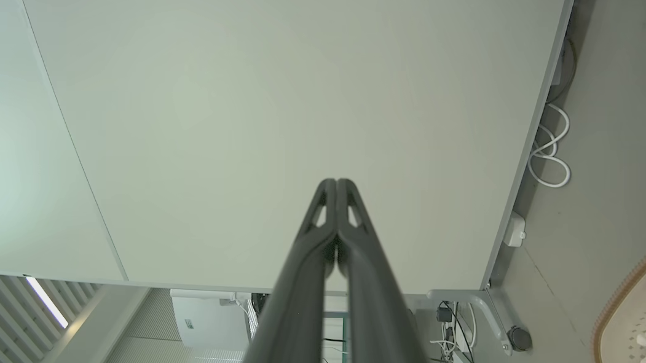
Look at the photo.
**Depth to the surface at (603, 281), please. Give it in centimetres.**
approximately 56.2 cm

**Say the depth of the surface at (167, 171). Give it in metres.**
approximately 0.821 m

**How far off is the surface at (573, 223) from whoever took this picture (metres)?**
approximately 0.646 m

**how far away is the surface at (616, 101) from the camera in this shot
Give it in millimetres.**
approximately 527 mm

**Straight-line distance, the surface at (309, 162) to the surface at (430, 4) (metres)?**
approximately 0.445 m

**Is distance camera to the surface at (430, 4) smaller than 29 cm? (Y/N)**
N

